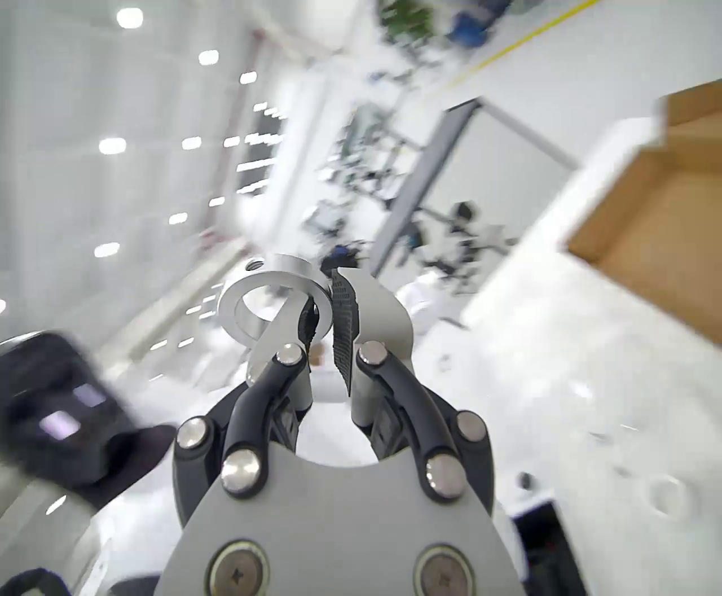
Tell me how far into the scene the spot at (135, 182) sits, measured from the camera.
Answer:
3546 mm
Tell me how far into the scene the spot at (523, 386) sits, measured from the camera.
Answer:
527 mm
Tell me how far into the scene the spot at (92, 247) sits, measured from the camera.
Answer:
3360 mm
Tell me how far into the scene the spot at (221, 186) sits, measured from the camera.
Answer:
5525 mm
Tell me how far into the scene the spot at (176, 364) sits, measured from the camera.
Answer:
5569 mm
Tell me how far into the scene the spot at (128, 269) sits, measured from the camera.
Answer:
4099 mm
